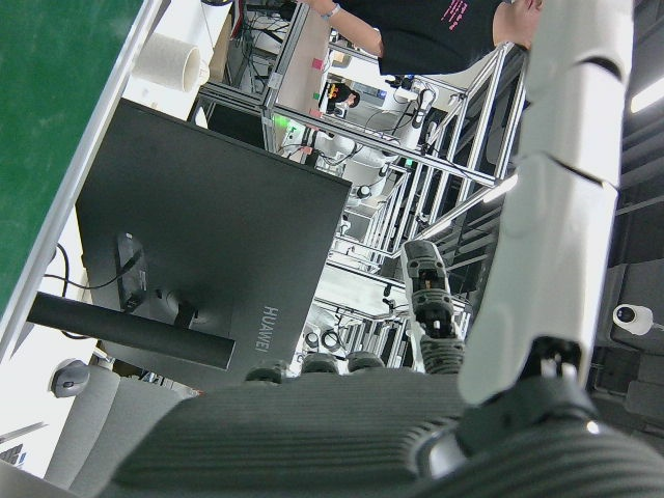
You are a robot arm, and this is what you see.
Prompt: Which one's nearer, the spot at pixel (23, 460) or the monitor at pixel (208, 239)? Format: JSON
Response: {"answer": "monitor at pixel (208, 239)"}

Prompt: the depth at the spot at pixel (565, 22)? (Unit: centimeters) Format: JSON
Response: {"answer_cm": 6.6}

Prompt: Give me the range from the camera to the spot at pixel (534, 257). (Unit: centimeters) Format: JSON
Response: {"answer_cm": 7.8}

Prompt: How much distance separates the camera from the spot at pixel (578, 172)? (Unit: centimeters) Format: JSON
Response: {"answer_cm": 8.1}

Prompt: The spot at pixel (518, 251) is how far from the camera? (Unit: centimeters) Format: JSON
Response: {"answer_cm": 8.0}

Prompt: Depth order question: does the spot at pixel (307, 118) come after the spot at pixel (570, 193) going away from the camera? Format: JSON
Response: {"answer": true}

